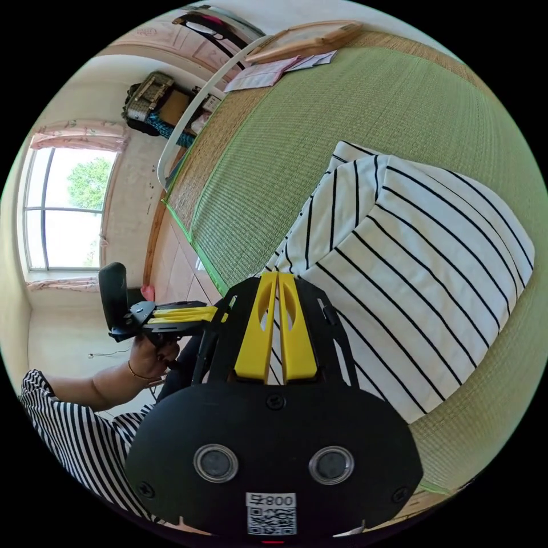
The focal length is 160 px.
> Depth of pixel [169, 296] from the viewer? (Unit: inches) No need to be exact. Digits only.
81
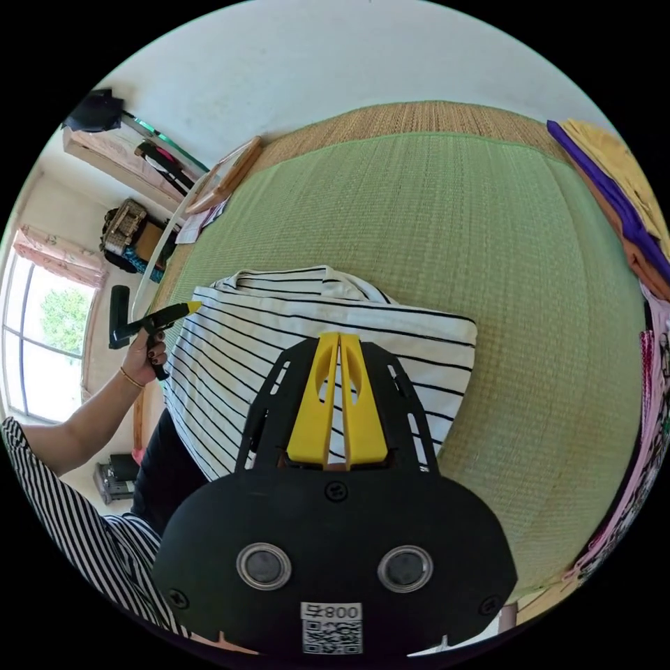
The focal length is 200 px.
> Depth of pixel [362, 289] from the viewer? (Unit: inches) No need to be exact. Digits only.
9
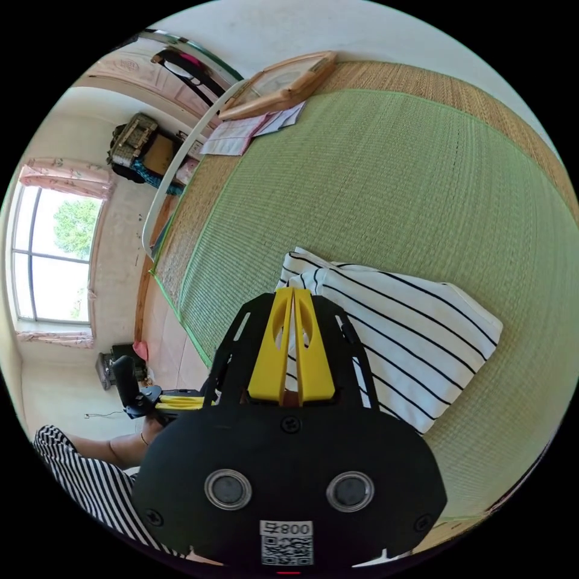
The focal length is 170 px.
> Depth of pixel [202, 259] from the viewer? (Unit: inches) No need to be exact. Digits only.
15
